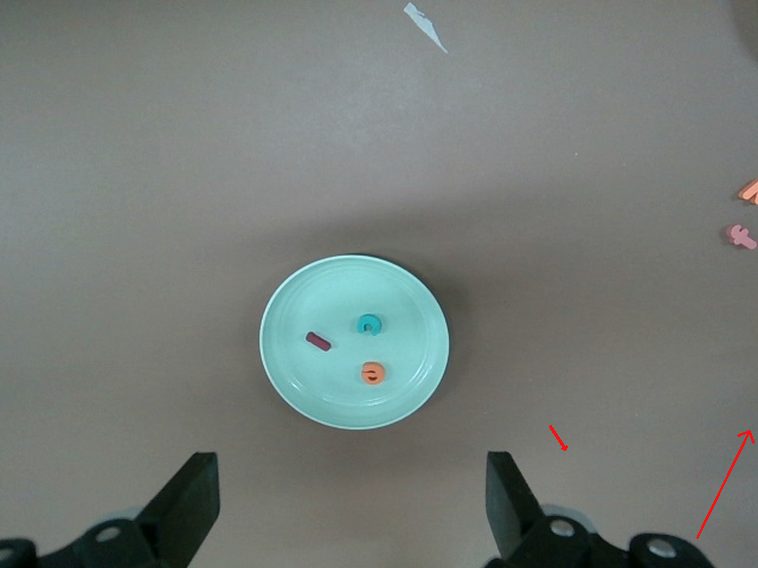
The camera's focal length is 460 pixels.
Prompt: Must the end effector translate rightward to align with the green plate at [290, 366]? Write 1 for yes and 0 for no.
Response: 0

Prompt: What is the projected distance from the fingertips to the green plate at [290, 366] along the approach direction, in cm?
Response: 33.6 cm.

